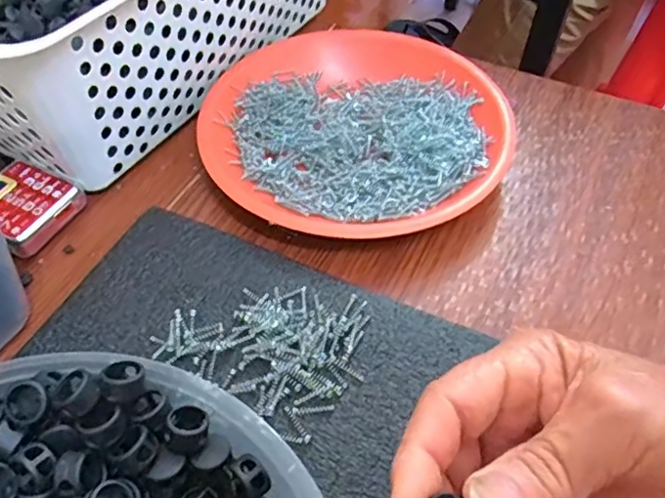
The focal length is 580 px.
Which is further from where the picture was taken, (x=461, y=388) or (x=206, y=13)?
(x=206, y=13)

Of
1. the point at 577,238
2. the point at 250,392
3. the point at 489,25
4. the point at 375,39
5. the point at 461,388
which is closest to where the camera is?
the point at 461,388

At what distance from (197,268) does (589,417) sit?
0.693ft

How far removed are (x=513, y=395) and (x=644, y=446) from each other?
0.041m

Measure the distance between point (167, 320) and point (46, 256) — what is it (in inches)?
3.73

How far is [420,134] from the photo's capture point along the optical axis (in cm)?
35.7

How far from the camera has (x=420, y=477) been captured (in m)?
0.175

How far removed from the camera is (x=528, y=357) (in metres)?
0.199

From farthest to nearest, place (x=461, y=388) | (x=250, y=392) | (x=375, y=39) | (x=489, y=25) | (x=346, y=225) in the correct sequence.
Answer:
(x=489, y=25), (x=375, y=39), (x=346, y=225), (x=250, y=392), (x=461, y=388)

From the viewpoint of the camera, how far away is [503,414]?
0.647ft

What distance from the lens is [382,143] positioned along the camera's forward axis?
0.359 m

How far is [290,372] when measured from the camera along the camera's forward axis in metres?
0.272

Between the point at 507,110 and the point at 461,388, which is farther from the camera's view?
the point at 507,110

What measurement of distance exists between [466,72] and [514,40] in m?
0.499

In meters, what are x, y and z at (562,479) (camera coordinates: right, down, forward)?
(0.068, 0.069, 0.171)

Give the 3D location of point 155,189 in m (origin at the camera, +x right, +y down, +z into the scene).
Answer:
(-0.113, -0.038, 0.367)

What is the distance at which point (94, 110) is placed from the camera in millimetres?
318

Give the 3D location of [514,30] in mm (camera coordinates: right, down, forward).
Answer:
(258, -309, 814)

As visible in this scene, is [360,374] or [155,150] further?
[155,150]

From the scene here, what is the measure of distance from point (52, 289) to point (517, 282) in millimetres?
263

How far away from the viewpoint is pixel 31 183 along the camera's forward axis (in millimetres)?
344

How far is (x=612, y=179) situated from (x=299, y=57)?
0.232 meters

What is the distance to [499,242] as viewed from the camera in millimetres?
346
